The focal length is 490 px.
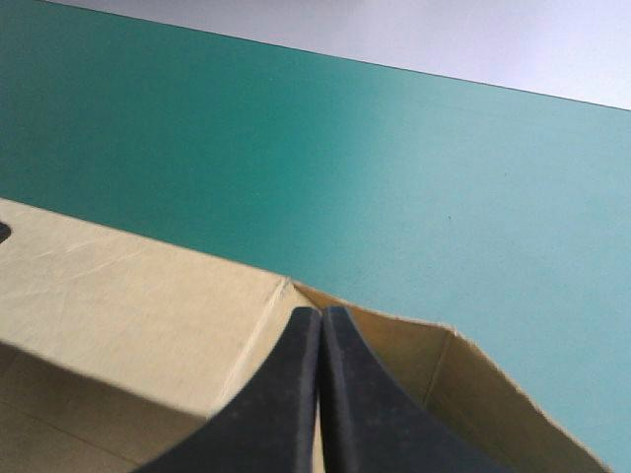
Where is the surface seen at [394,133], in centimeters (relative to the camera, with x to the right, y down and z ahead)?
(9.9, -9.9, 60.2)

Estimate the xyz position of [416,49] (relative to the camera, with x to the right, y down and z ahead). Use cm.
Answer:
(14.3, -23.1, 68.8)

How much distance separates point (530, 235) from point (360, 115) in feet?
0.82

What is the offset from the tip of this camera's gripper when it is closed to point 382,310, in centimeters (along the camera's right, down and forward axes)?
(6.5, 6.4, 35.6)

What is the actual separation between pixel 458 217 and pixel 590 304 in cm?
14.8

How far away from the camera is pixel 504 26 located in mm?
660

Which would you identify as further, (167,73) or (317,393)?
(167,73)

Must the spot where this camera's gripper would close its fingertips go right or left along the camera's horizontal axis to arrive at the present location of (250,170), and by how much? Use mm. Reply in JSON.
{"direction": "left", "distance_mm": 78}

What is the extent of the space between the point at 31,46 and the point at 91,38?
0.09m

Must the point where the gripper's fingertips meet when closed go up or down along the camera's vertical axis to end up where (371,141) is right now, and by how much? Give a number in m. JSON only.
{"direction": "up", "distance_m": 0.121}

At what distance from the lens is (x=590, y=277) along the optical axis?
48.1cm

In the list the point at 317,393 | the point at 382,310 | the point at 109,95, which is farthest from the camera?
the point at 109,95

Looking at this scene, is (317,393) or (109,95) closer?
(317,393)

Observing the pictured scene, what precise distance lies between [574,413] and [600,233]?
0.623 ft

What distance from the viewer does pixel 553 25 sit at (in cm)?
64.7

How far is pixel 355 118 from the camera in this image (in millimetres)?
622

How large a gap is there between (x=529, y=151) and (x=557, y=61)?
0.517 ft

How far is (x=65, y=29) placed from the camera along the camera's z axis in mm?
775

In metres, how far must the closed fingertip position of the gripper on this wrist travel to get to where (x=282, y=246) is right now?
0.41

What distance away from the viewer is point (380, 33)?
69.9 centimetres

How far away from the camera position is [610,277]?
479mm

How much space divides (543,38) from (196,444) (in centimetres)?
71.3

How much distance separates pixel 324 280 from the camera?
0.50 m

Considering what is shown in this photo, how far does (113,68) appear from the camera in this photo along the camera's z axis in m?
0.71

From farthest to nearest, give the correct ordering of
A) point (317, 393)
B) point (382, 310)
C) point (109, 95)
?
point (109, 95)
point (382, 310)
point (317, 393)

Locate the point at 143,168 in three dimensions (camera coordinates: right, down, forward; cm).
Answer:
(-21.1, -5.5, 60.3)
